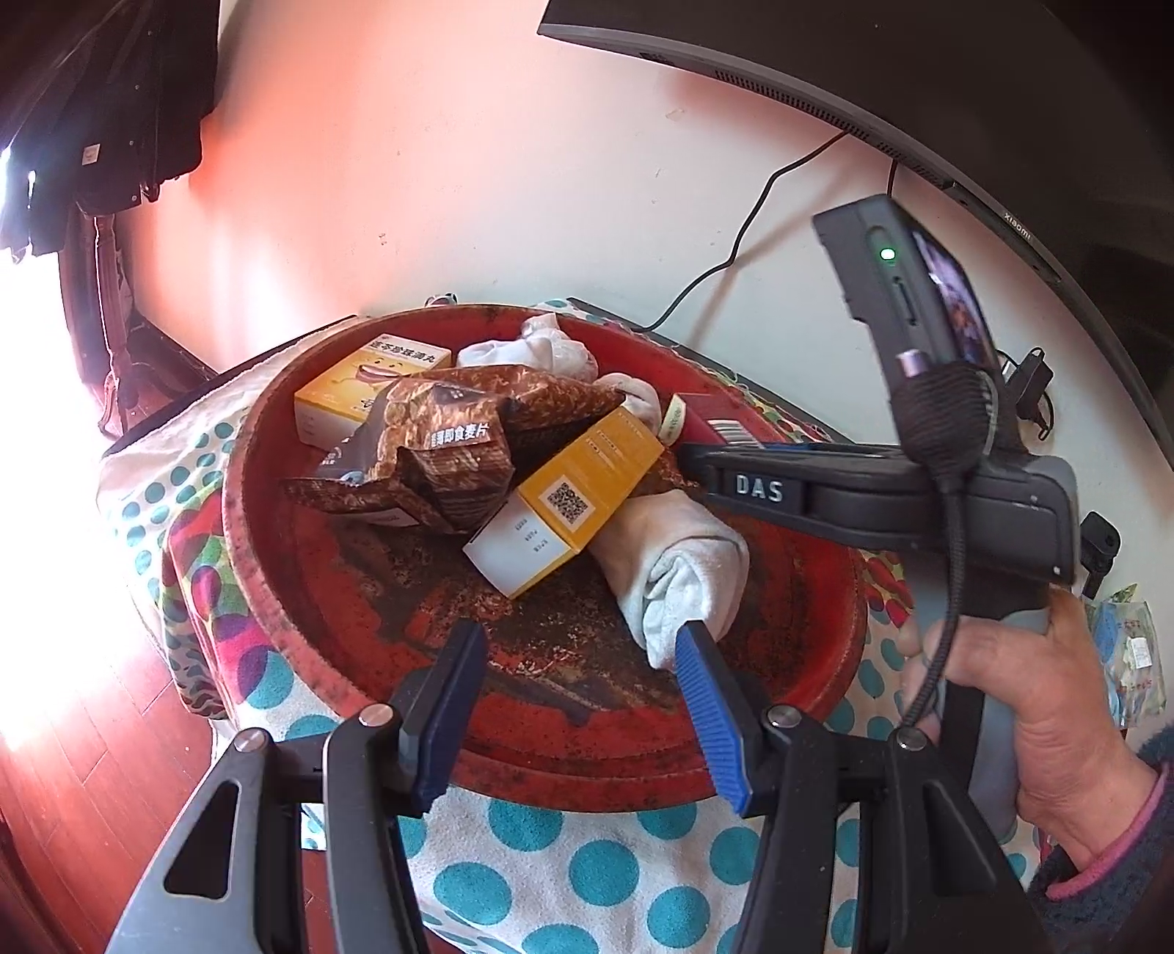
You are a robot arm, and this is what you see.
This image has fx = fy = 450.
What's the end-to-end length of the yellow box located at (572,494)?
9.8 centimetres

Looking at the picture, what's the actual width of the yellow box located at (572,494)?
3.0 centimetres

What depth would a depth sensor at the camera report for the yellow box located at (572,494)?
16.1 centimetres

depth from camera for the round red tray
15.1 centimetres

